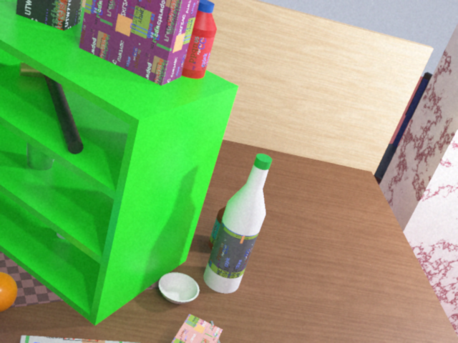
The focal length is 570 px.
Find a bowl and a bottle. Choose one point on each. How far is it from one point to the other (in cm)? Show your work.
Bowl: pixel (178, 288), depth ≈ 111.9 cm
Bottle: pixel (200, 41), depth ≈ 94.2 cm
Offset in the image plane ≈ 44.8 cm
Depth offset = 111.9 - 94.2 = 17.7 cm
Straight-line distance = √(offset in the image plane² + depth offset²) = √(44.8² + 17.7²) = 48.2 cm
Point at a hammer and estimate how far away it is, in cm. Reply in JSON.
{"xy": [59, 108], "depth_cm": 98.7}
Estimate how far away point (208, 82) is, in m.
0.98
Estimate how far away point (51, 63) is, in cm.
87.1
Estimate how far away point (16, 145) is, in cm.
113.4
